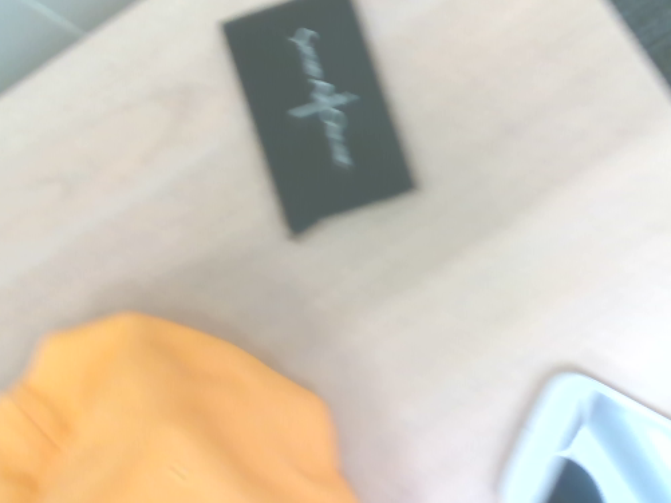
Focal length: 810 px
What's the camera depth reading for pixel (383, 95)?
13.9 in
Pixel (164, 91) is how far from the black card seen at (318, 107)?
2.8 in
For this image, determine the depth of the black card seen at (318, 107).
14.1 in
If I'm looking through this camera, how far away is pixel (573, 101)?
13.5 in
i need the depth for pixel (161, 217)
14.5 in
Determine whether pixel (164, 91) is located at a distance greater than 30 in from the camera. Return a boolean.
false
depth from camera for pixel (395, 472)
13.8 in
